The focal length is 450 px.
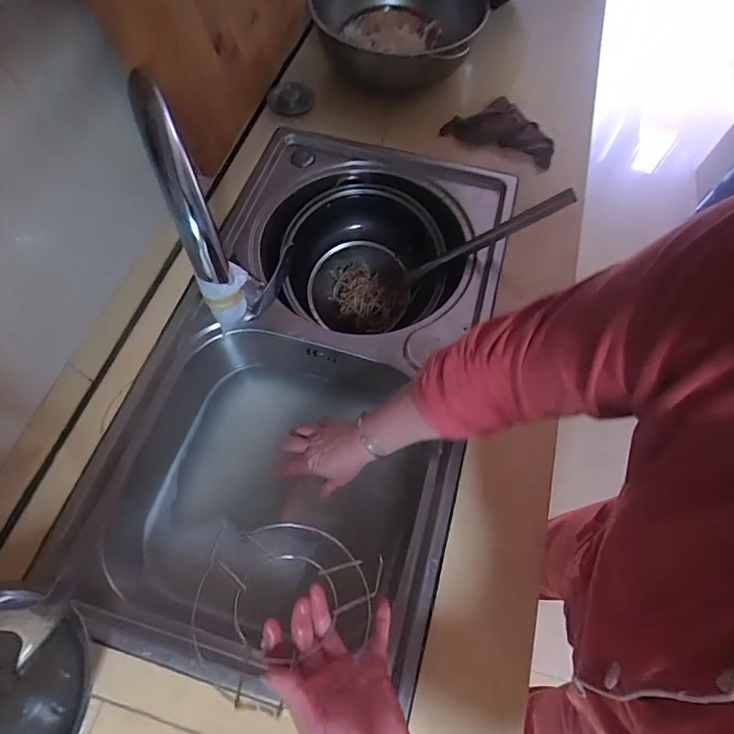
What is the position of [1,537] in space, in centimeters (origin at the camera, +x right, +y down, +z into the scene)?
(-36.2, 16.9, 44.9)

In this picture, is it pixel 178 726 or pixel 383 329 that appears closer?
pixel 178 726

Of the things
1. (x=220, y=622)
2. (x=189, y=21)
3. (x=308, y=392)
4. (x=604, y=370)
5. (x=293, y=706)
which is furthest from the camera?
(x=308, y=392)

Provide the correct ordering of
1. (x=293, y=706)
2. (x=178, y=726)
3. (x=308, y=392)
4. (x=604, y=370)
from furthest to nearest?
(x=308, y=392)
(x=178, y=726)
(x=293, y=706)
(x=604, y=370)

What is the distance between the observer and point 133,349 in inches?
22.44

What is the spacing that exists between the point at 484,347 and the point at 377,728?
0.304 m

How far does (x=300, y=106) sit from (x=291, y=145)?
2.84 inches

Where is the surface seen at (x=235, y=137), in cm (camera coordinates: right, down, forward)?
(-18.5, -32.4, 64.1)

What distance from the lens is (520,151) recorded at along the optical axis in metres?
0.762

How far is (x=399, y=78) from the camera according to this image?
0.769 m

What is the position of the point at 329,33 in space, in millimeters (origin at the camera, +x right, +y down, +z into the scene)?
(-62, -546, 743)

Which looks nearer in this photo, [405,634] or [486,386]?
[486,386]

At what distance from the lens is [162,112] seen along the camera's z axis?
11.35 inches

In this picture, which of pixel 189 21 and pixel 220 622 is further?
pixel 220 622

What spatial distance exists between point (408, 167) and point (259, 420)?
483 millimetres

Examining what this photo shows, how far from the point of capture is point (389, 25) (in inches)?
32.25

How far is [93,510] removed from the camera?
538 millimetres

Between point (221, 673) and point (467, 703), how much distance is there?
245 mm

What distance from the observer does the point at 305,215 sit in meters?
0.779

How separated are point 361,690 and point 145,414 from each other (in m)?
0.422

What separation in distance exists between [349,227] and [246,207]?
18.1cm

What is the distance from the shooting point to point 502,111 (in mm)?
749

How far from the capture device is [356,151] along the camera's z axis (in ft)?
2.484
